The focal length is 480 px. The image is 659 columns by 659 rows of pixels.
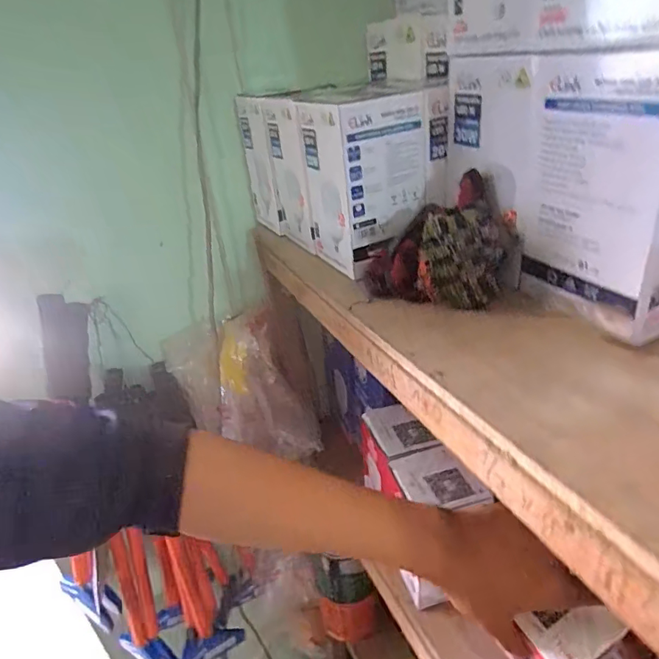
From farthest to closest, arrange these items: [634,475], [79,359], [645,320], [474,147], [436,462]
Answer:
1. [79,359]
2. [436,462]
3. [474,147]
4. [645,320]
5. [634,475]

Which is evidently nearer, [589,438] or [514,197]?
[589,438]

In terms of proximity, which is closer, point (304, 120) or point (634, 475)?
point (634, 475)

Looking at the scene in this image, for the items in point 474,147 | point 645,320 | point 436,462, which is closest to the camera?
point 645,320

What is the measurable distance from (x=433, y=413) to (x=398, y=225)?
20.3 centimetres

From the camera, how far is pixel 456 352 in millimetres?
334

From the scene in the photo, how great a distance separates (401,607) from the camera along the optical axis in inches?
21.04

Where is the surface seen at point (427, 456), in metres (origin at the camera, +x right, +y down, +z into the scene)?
(0.108, 0.139, 0.525)

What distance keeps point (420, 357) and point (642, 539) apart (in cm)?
16.3

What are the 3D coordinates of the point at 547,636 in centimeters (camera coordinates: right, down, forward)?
(16.7, 23.5, 36.7)

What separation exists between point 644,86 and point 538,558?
316mm

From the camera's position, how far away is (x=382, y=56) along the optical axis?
0.612 metres

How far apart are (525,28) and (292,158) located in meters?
0.236

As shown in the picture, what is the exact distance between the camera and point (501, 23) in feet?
1.145

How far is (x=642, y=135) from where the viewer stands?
0.904ft

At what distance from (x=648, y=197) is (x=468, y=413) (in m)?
0.168

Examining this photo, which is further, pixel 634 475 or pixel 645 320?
pixel 645 320

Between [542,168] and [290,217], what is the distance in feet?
0.897

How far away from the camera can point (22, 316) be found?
1.933 ft

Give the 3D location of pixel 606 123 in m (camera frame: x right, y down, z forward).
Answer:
(0.168, -0.125, 0.291)

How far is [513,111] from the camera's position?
35.8cm

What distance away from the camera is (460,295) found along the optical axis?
1.213 feet

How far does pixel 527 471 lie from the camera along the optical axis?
0.246m
